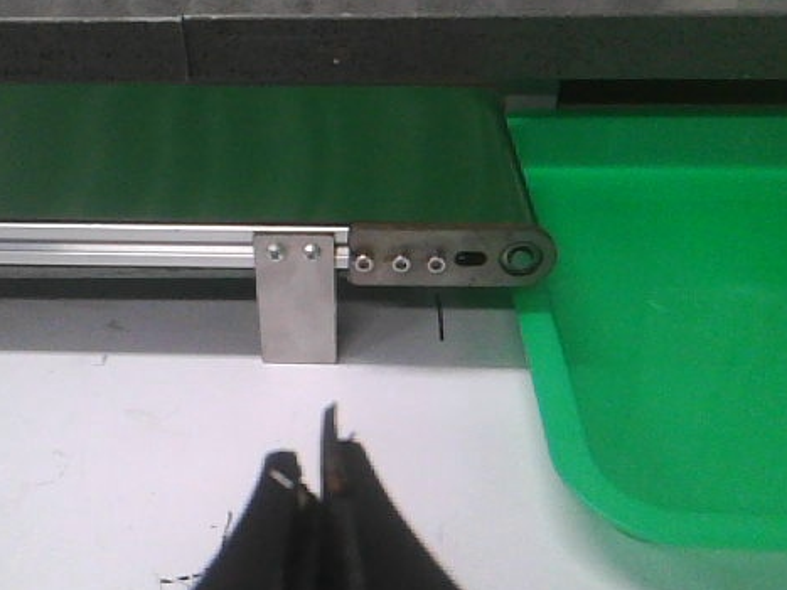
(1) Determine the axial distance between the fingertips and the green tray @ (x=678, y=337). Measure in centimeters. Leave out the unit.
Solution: 24.6
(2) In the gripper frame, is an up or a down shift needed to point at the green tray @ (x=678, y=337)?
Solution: down
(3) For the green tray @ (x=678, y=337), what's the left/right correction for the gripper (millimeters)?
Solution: 164 right
